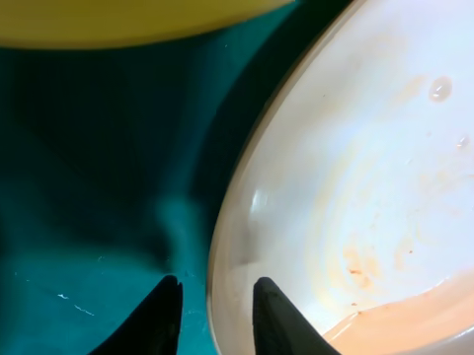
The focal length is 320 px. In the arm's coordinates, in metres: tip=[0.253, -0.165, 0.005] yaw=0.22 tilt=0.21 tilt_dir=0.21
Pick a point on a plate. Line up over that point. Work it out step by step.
Plate: at (394, 148)
Where the gripper would land: (210, 275)
Error right in the image ≈ 0.054 m
Error up in the image ≈ 0.040 m
Image right, in the arm's axes = (cos(yaw), sin(yaw)) = (cos(0.22), sin(0.22)) = (0.976, 0.218)
Image up, in the arm's axes = (-sin(yaw), cos(yaw)) = (-0.218, 0.976)
Move = error right × image right + error up × image up = 0.054 × (0.976, 0.218) + 0.040 × (-0.218, 0.976) = (0.044, 0.051) m
New position = tip + move = (0.253, -0.165) + (0.044, 0.051) = (0.297, -0.114) m
Length of the move = √(0.044² + 0.051²) = 0.067 m
Lined up before moving (within 0.02 m)? 0.067 ≥ 0.02, so no
